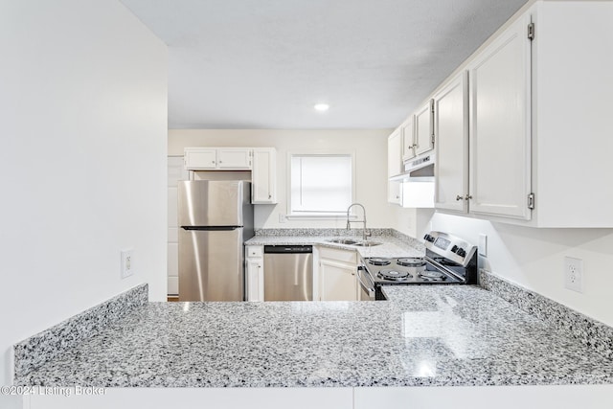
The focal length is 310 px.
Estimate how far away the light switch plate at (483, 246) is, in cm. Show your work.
Opposite edges: (482, 233), (482, 256)
True span ≈ 13.7 cm
Apparent span = 256 - 233 = 23 px
Distance = focal length * true span / apparent span = 310 * 13.7 / 23 = 184.7 cm
